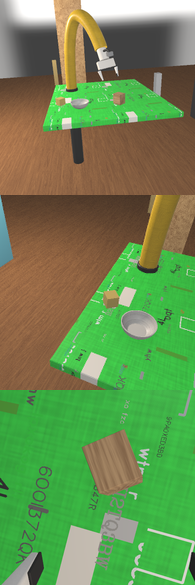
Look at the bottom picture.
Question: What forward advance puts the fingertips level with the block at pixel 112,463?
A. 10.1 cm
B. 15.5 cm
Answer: A

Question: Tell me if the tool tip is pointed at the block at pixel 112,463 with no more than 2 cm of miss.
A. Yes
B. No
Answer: B

